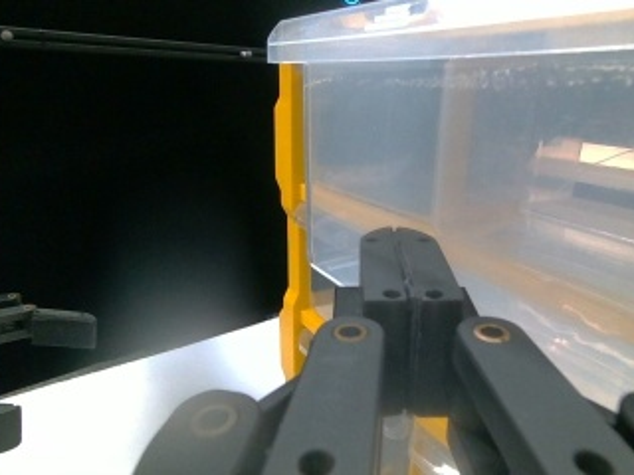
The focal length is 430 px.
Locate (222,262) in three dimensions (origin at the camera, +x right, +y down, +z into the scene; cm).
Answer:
(-26.8, 7.2, 127.3)

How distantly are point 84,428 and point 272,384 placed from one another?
0.517ft

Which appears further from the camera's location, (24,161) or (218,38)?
(218,38)

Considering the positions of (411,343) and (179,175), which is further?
(179,175)

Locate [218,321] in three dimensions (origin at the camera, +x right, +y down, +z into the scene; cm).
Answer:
(-29.0, 25.2, 131.8)

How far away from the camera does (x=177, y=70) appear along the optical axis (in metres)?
1.08

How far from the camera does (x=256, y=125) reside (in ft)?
4.03

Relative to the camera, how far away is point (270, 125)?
1.25m

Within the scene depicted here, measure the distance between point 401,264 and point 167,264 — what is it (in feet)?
3.81

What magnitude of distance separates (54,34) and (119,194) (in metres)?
0.35

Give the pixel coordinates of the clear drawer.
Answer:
[555,198]

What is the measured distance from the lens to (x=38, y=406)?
399 mm

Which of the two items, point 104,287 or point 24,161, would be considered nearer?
point 24,161

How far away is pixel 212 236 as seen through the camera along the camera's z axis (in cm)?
123.5

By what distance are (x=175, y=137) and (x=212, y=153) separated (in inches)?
4.06

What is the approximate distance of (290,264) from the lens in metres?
0.32

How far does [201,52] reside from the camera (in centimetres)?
110.2

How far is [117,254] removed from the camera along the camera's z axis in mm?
1109
